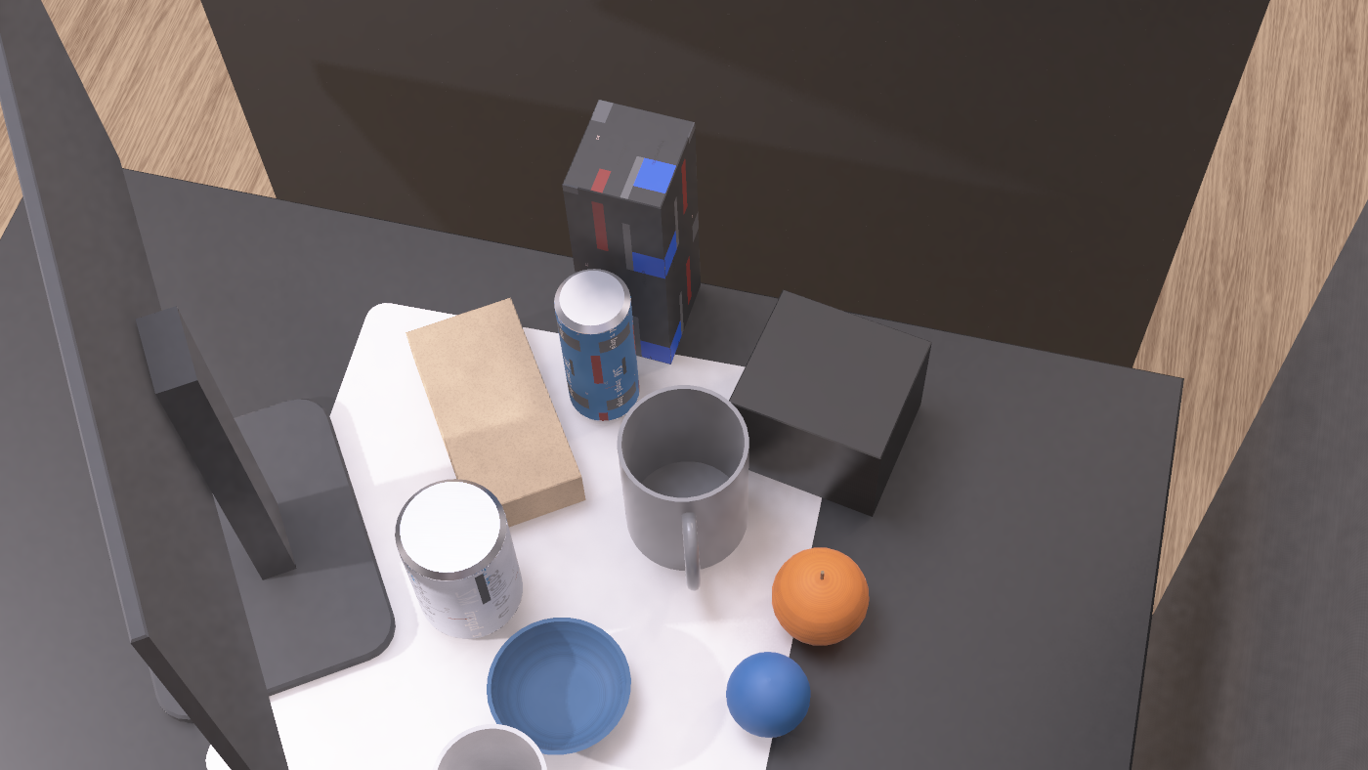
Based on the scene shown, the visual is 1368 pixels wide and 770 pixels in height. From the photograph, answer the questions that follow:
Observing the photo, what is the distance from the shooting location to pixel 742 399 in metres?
1.249

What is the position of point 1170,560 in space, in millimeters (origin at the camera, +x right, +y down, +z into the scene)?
(559, 202, 2073)

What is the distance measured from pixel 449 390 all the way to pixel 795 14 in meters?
0.472

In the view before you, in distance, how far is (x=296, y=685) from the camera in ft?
4.092

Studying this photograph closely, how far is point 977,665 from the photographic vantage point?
1246 mm

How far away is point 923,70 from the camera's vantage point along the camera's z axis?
5.122 ft

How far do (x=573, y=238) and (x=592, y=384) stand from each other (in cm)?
10.9

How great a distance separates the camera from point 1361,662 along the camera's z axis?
92.6cm

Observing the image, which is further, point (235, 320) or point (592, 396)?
point (235, 320)

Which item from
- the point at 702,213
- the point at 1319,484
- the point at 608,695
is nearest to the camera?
the point at 1319,484

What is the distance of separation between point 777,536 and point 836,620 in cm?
10.6

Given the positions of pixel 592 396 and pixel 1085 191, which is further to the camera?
pixel 1085 191

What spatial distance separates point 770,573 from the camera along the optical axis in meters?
1.283

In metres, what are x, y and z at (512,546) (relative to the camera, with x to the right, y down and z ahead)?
(-0.116, 0.110, 1.221)

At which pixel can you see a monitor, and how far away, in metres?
(184, 445), 1.111 metres

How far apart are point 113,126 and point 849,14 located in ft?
4.206

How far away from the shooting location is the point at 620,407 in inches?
52.48

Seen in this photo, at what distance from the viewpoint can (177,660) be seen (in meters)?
0.817
